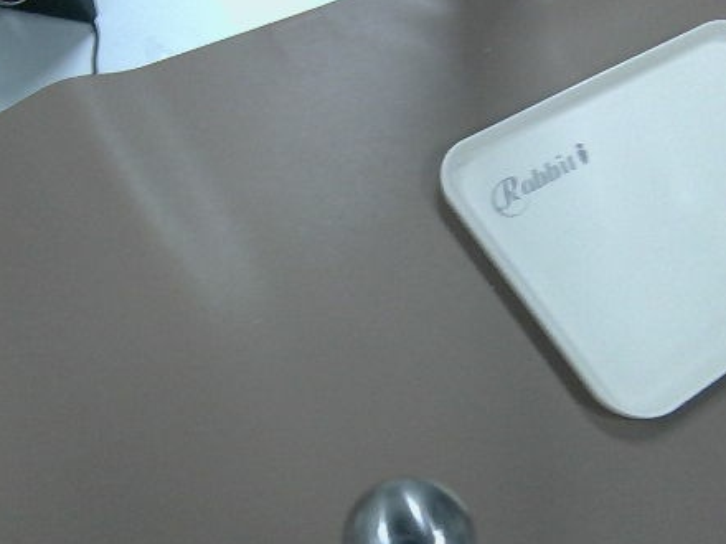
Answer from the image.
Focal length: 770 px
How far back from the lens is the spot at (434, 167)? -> It's 52.7 cm away.
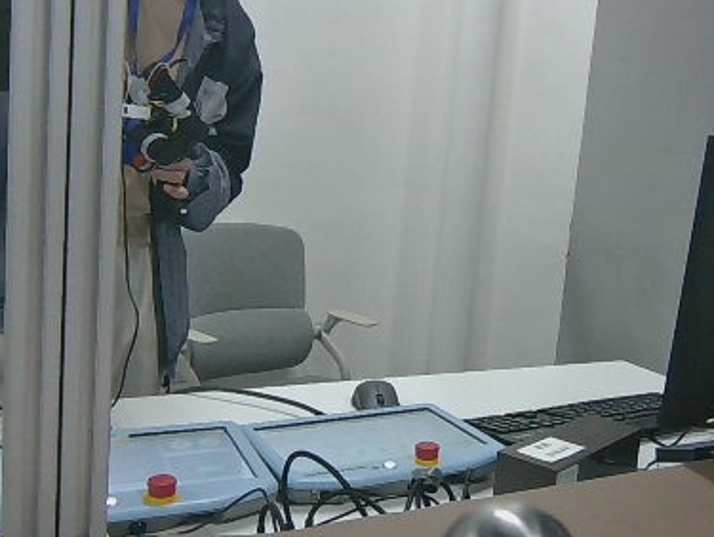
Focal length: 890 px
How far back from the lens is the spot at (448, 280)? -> It's 271.9 cm away.
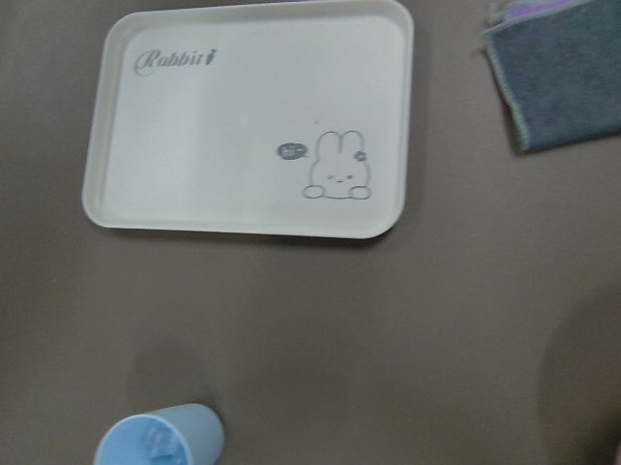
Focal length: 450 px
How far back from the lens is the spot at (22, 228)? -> It's 45.9 cm away.
